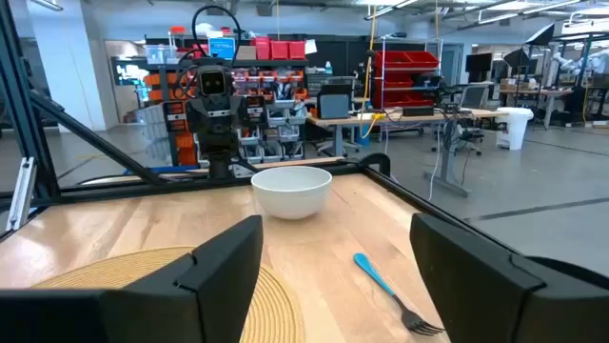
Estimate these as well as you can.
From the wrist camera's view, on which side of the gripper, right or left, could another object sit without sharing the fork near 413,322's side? Left
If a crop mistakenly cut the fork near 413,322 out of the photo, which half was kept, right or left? Left
